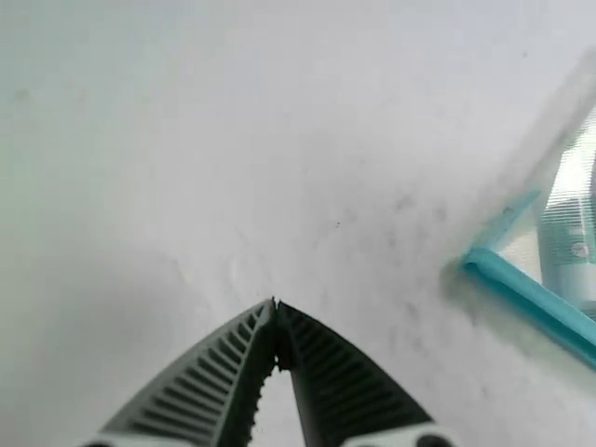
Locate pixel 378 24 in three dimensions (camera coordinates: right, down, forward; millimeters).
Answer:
(63, -153, 327)

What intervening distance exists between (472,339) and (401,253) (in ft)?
0.209

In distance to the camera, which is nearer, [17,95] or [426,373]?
[426,373]

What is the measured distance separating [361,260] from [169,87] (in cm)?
20.5

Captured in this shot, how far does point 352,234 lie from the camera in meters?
0.276

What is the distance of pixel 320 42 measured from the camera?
0.329 m

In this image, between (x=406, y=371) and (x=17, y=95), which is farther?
(x=17, y=95)

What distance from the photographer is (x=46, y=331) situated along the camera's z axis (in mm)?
283

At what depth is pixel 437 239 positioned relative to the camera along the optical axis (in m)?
0.265

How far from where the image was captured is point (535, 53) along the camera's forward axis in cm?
30.1

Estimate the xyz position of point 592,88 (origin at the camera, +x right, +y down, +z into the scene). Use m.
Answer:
(0.201, -0.092, 0.286)

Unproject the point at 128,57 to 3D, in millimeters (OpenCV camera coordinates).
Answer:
(-141, -137, 350)

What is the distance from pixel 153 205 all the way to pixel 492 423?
0.834 ft

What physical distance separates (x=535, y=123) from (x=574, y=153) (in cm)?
3.1

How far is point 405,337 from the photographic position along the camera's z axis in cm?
25.1

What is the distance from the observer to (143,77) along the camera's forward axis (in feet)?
1.119

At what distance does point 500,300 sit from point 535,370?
0.135 ft

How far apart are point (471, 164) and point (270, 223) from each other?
14.0 centimetres

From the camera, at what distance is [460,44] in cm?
31.2

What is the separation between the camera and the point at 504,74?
0.299m
